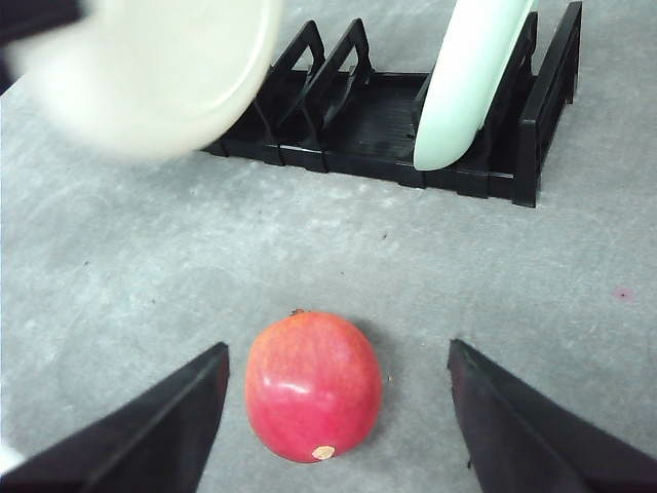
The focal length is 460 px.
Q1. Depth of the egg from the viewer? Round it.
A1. no egg in view

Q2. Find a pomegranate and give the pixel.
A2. (313, 385)

